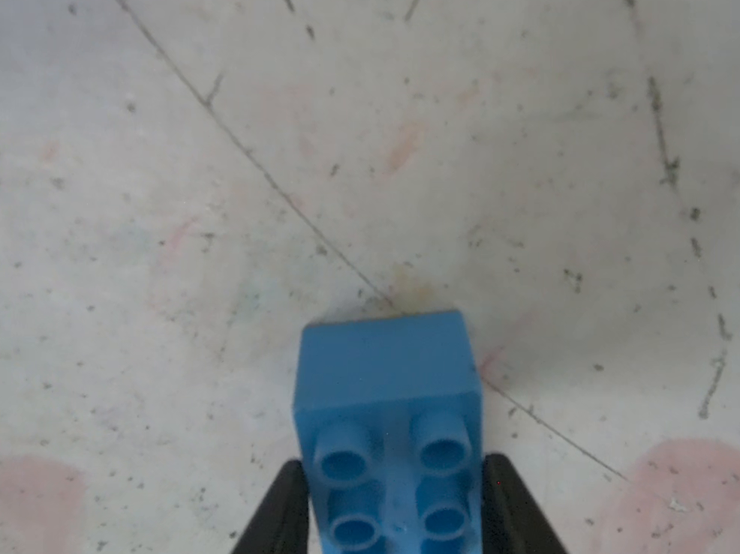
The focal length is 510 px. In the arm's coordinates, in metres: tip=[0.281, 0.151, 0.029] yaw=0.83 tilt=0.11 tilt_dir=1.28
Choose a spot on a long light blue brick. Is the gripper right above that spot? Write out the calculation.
Long light blue brick: pixel (386, 369)
Spot straight below the gripper: (392, 489)
Error right in the image ≈ 0.000 m
Error up in the image ≈ 0.024 m
Image right, in the arm's axes = (cos(yaw), sin(yaw)) = (cos(0.83), sin(0.83)) = (0.675, 0.738)
Image up, in the arm's axes = (-sin(yaw), cos(yaw)) = (-0.738, 0.675)
Move = error right × image right + error up × image up = 0.000 × (0.675, 0.738) + 0.024 × (-0.738, 0.675) = (-0.018, 0.016) m
Target = tip + move = (0.281, 0.151) + (-0.018, 0.016) = (0.263, 0.167) m
Distance to move = √((-0.018)² + 0.016²) = 0.024 m
Lined up (within 0.02 m)? 0.024 ≥ 0.02, so no
